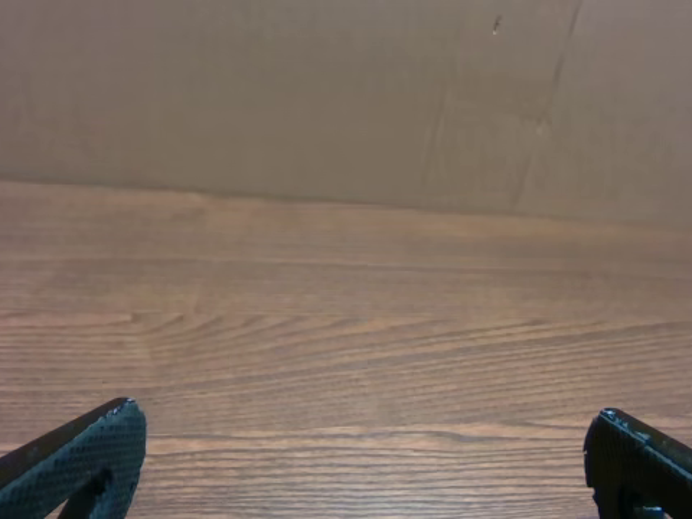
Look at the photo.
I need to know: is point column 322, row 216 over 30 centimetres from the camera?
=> Yes
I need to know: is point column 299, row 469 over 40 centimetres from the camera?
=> No
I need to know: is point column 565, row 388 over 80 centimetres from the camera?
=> No
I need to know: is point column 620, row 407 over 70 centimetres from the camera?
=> No
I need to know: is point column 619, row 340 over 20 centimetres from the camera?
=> Yes
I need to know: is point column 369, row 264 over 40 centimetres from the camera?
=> Yes
